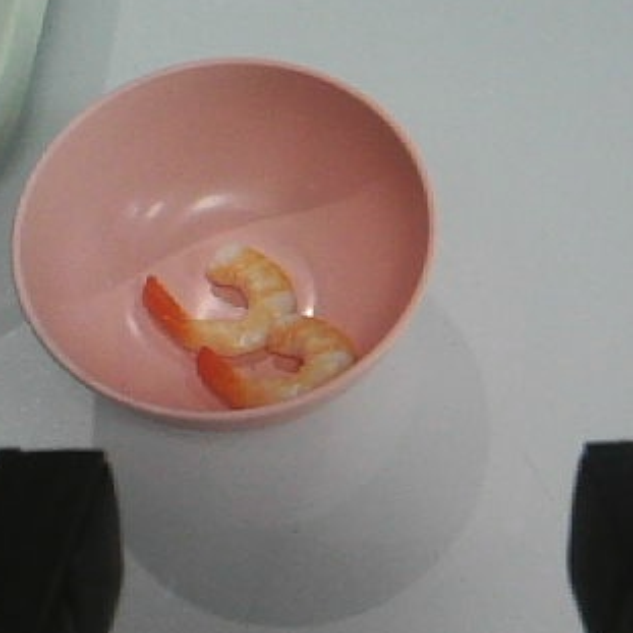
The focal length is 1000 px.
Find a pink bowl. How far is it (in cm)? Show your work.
Position in the image: (263, 155)
Endpoints: (139, 409), (309, 69)
Span in the image = sqrt((309 - 139)^2 + (409 - 69)^2) = 380 px
Actual span ≈ 13.0 cm
Depth = focal length * actual span / span in the image = 1000 * 13.0 / 380 = 34.2 cm
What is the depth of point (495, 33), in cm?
43.4
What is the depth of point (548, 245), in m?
0.382
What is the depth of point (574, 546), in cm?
11.3
